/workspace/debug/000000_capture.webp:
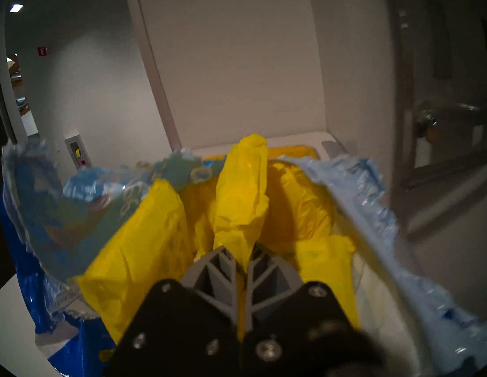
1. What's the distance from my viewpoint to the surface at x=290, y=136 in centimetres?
59.2 cm
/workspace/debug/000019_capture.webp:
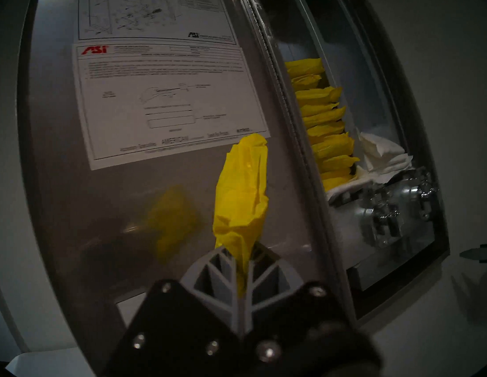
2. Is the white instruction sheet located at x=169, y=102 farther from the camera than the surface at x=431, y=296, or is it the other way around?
the surface at x=431, y=296
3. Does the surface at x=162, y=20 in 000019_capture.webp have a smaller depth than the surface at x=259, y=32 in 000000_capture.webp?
yes
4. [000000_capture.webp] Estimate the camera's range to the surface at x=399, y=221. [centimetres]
37.5 cm
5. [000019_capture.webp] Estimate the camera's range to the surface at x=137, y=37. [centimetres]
20.9 cm
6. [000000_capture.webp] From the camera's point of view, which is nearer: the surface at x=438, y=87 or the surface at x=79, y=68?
the surface at x=438, y=87
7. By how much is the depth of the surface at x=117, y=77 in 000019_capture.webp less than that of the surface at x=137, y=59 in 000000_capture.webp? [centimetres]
183.6 cm
